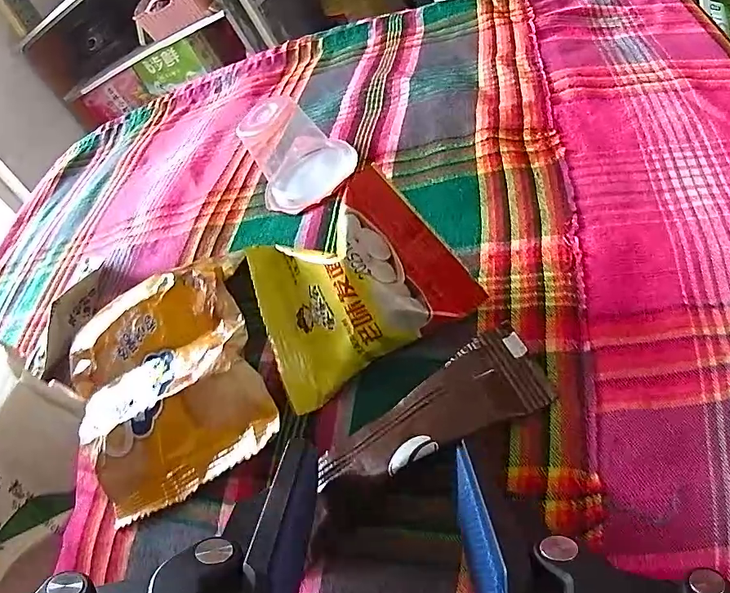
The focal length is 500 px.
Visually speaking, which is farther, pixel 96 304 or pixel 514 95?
pixel 96 304

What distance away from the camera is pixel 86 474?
0.576ft

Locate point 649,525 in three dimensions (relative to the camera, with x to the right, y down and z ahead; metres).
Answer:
(0.065, 0.051, 0.093)

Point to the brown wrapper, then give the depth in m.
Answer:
(449, 412), 0.123 m

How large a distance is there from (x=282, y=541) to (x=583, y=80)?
0.701 ft

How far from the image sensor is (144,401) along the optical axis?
0.16m

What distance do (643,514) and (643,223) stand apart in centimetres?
9.0

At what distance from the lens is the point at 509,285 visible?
149 millimetres

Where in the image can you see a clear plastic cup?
(302, 158)

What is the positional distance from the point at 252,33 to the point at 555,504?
1.24 m

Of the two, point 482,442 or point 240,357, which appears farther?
point 240,357

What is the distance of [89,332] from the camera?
0.20 m

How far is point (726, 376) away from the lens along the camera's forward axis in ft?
0.34

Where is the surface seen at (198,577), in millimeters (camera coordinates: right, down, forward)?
(-27, 44, 67)

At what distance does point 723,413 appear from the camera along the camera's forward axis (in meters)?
0.10

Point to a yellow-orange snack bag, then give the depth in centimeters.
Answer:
(171, 387), 15.7 centimeters

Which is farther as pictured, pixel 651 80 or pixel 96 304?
pixel 96 304

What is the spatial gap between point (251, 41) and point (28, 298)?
3.327ft

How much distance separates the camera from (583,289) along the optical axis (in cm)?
13.7

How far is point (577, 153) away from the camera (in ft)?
0.56
